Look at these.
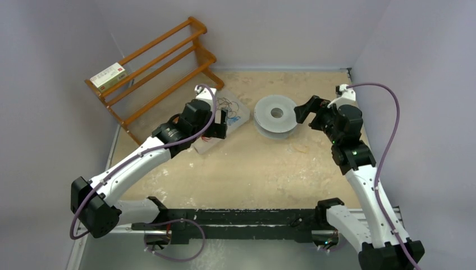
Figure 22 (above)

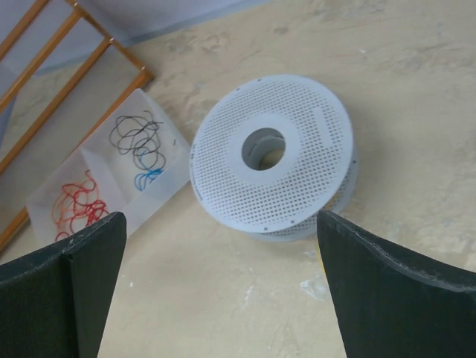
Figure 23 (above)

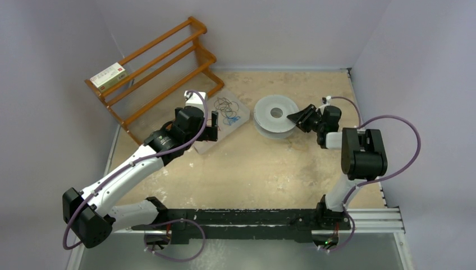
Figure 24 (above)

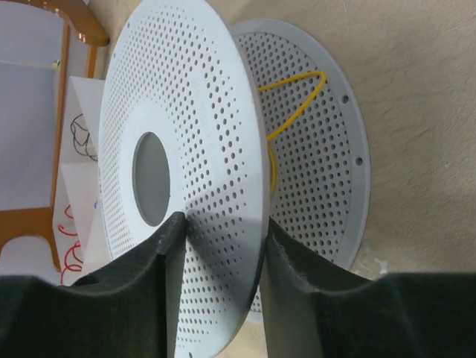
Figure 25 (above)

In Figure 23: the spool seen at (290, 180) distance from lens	35.5 cm
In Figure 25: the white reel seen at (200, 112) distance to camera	13.5 cm
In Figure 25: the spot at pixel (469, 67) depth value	12.0 cm
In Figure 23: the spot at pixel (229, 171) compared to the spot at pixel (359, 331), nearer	the spot at pixel (359, 331)
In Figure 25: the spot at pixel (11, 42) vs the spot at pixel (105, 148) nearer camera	the spot at pixel (105, 148)
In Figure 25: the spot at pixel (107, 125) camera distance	23.3 cm
